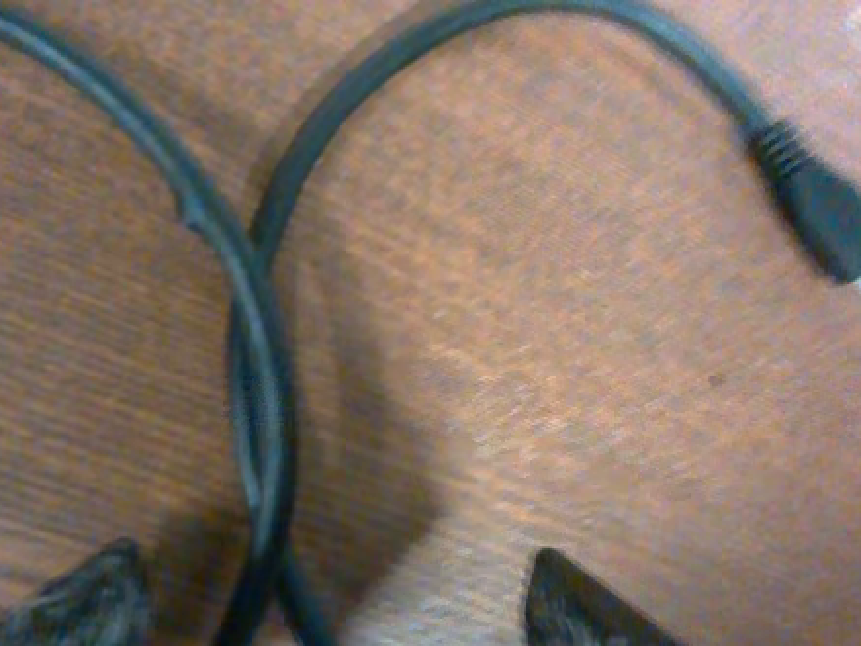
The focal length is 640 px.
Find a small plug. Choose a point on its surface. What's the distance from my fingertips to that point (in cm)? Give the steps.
Where the fingertips would meet: at (342, 578), depth: about 9.5 cm
Small plug: at (844, 233), depth: about 14.5 cm
Forward = object depth - fingertip depth = 14.5 - 9.5 = 5.0 cm
Right of the fingertips: about 11.5 cm
Down from the fingertips: about -6.1 cm
Straight-line distance = sqrt(forward^2 + right^2 + down^2) = sqrt(5.0^2 + 11.5^2 + (-6.1)^2) = 13.9 cm
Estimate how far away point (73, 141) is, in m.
0.110
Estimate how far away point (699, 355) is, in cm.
14.1
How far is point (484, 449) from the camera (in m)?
0.123
